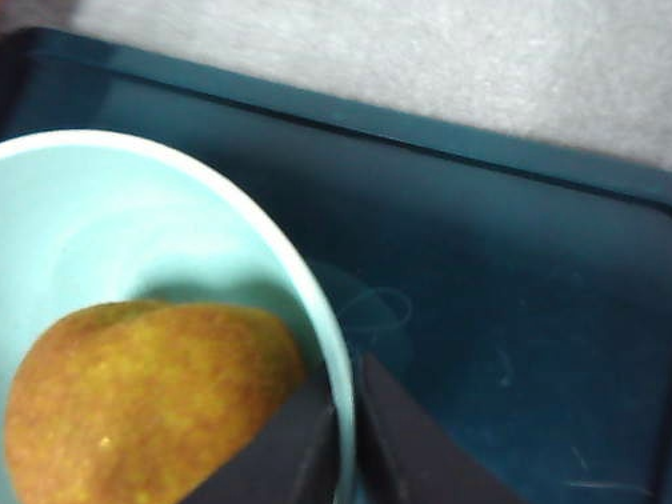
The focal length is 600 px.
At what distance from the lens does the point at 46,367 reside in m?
0.126

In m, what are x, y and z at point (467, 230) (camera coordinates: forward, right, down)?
(0.186, 0.041, -0.007)

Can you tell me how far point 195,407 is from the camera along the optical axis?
11.9cm

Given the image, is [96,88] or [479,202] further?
[96,88]

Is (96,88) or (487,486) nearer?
(487,486)

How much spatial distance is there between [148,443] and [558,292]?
12.1 cm

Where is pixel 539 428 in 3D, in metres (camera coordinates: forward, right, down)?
(0.172, 0.058, 0.050)

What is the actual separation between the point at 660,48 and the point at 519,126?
5.1cm

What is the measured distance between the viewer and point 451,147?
188 millimetres

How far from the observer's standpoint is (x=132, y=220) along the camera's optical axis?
0.477 ft

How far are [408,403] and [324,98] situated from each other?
0.125 m

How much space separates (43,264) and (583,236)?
0.149m

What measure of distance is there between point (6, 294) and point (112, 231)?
0.030 m

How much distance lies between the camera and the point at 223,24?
0.217 meters

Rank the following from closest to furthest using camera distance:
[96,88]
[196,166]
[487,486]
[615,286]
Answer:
[487,486] < [196,166] < [615,286] < [96,88]

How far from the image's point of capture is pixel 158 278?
0.159m

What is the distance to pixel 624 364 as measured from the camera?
171 millimetres

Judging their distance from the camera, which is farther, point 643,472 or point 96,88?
point 96,88

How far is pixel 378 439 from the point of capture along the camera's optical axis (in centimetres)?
9.2

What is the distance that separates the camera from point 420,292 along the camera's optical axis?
185mm

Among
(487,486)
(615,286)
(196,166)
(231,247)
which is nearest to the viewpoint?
(487,486)

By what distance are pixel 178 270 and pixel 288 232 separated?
0.047 meters

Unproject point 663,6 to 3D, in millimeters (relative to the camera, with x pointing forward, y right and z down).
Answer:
(191, 106, -80)
